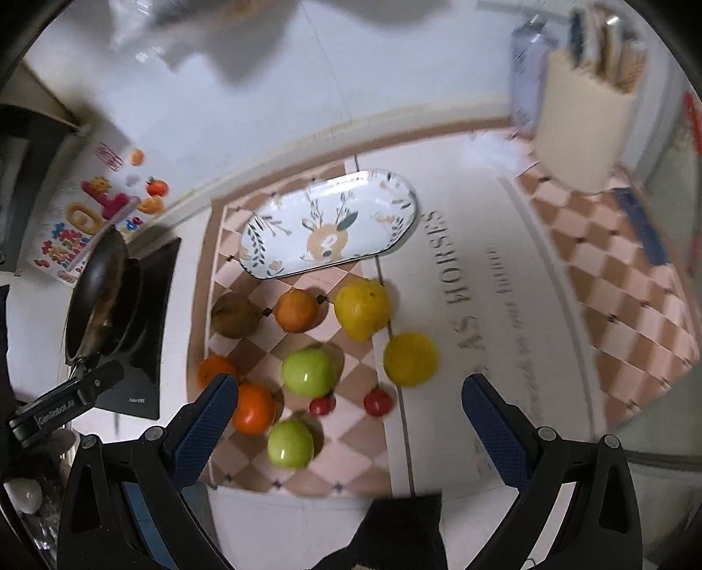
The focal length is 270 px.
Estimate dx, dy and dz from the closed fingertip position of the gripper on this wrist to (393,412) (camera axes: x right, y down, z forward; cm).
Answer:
(4.8, 9.0, 14.8)

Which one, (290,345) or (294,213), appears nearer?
(290,345)

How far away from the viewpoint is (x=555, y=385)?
0.229 meters

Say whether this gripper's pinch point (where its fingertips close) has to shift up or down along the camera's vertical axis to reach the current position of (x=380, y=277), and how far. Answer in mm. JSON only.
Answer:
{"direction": "up", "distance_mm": 63}

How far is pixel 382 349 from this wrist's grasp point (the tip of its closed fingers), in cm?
18.5

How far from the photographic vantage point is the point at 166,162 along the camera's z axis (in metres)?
0.411

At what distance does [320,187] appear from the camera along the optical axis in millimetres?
405

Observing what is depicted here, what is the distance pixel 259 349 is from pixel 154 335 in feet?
0.910

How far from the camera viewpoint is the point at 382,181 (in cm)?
37.6

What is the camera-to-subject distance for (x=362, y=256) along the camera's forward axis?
1.137ft

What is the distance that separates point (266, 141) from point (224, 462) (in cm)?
54.6

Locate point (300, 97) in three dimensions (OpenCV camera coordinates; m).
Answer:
(-0.082, -0.336, 0.357)

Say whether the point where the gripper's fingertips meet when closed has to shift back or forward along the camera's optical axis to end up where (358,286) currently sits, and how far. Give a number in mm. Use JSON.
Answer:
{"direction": "forward", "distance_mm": 165}

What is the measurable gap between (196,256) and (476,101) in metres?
0.629

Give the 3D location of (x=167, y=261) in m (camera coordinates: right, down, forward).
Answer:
(-0.410, -0.082, 0.510)

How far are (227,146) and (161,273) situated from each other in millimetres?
312

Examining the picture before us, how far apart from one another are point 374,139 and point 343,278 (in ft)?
0.956

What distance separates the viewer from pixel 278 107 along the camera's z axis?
369 mm

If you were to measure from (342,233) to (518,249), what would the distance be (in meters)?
0.245

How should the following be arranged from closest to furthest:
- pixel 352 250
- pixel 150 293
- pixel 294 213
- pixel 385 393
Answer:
1. pixel 385 393
2. pixel 352 250
3. pixel 294 213
4. pixel 150 293

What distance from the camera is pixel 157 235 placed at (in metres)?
0.575

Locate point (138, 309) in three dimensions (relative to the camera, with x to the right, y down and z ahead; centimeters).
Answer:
(-43.7, 2.5, 43.8)

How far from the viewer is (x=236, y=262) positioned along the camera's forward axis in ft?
1.426

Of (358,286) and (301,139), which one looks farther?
(301,139)

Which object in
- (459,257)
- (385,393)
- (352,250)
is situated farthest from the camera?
(352,250)

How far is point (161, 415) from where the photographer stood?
36.9cm

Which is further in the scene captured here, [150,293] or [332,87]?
[150,293]
